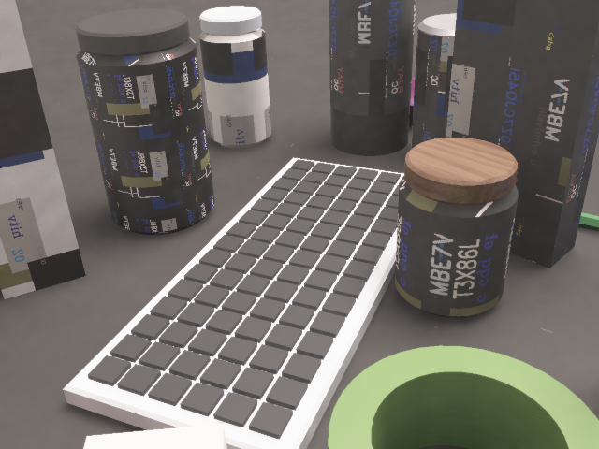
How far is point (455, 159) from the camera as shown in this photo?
1.188ft

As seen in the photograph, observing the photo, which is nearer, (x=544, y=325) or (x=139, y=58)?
(x=544, y=325)

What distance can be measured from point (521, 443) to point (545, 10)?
0.782 ft

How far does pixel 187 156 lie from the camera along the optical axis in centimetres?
46.2

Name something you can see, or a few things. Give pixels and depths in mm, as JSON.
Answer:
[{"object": "keyboard", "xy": [258, 314], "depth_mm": 371}, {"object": "jar", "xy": [147, 118], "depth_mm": 433}]

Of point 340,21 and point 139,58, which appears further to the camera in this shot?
point 340,21

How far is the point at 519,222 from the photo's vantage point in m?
0.43

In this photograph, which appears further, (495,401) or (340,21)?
(340,21)

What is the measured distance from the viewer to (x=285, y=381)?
1.063ft

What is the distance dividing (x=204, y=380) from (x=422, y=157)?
0.569 ft

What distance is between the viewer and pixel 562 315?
386 mm

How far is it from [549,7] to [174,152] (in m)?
0.26

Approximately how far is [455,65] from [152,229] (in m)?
0.25

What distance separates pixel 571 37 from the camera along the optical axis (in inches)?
14.12

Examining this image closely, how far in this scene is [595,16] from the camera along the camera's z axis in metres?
0.34

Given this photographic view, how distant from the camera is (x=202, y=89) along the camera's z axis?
781 millimetres

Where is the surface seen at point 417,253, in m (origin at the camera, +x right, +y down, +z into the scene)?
(0.069, 0.017, 0.370)

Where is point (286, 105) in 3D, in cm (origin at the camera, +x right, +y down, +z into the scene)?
(-1.4, -13.6, 72.1)
